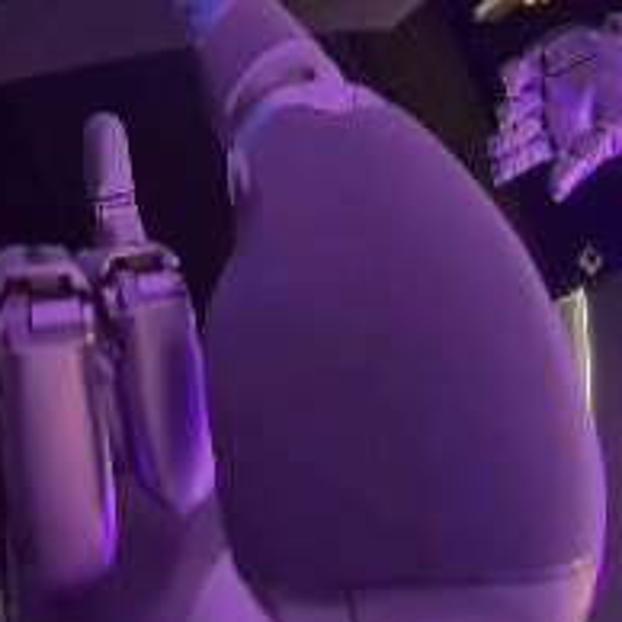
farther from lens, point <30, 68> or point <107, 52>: Point <107, 52>
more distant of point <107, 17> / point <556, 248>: Point <556, 248>
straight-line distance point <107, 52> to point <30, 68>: 6 centimetres
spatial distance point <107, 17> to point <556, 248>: 318 centimetres
